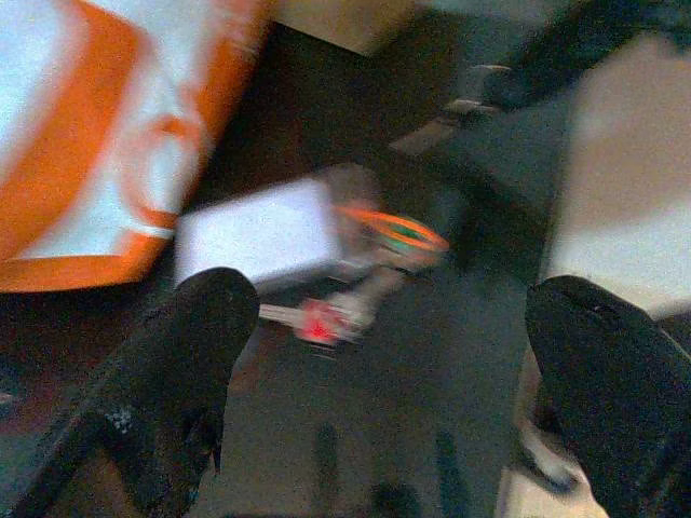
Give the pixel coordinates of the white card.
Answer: (259, 232)
